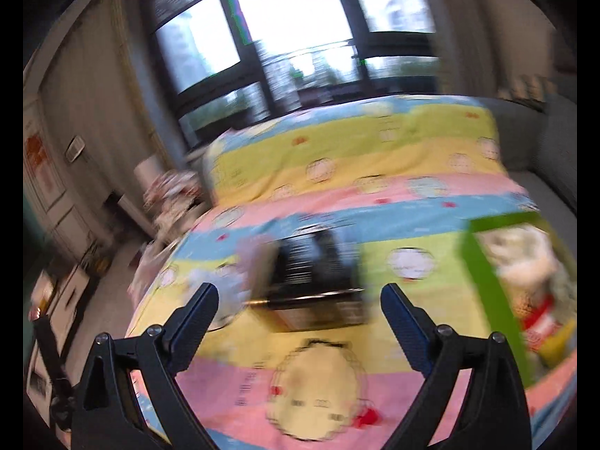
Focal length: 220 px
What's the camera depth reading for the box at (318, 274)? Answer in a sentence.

The box at (318, 274) has a depth from the camera of 0.251 m.

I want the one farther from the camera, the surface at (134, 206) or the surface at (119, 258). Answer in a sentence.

In this photo, of the surface at (134, 206) and the surface at (119, 258), the more distant one is the surface at (119, 258).

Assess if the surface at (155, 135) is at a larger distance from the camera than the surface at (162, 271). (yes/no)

yes

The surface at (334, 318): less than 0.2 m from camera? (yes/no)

no

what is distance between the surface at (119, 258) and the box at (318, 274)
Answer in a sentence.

Measured in 3D, the distance from the surface at (119, 258) to the box at (318, 274) is 2.336 m.

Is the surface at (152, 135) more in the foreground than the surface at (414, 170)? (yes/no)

no

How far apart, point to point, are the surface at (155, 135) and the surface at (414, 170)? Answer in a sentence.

Measured point to point, the surface at (155, 135) and the surface at (414, 170) are 1.297 m apart.

